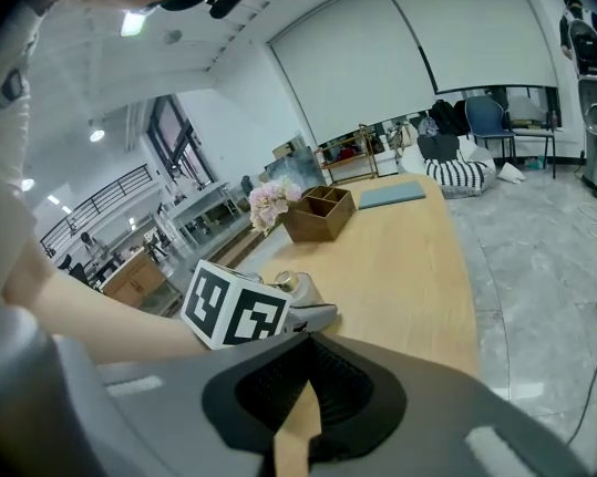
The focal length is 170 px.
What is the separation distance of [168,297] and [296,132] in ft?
8.660

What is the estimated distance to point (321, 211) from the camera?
51.1cm

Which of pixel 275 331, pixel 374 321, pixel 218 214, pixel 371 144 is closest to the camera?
pixel 275 331

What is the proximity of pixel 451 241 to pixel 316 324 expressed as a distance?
29.1 cm

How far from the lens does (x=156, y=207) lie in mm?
7168

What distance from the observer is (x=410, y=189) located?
1.535 ft

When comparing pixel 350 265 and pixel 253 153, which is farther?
pixel 253 153

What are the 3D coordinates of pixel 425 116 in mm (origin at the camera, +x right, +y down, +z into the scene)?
(1400, -1418, 1378)

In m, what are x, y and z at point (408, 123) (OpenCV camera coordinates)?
(1.183, -1.308, 1.456)

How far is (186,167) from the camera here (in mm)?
4336

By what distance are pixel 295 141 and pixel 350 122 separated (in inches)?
30.17

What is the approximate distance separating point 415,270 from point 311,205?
0.356 metres

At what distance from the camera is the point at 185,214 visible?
8.337 ft

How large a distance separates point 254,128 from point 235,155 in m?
0.714

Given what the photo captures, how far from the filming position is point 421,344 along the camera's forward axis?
0.149 m

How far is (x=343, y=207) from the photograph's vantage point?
480mm

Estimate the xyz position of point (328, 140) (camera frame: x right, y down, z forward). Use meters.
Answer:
(0.397, -1.374, 2.144)

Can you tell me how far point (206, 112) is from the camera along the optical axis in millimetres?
2575

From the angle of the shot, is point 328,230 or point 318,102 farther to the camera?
point 318,102

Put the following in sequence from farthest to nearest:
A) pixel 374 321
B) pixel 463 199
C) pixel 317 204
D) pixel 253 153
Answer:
pixel 253 153 → pixel 463 199 → pixel 317 204 → pixel 374 321

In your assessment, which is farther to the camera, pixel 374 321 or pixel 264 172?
pixel 264 172

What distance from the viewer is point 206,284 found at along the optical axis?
0.468 ft

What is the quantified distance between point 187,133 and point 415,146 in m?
4.829
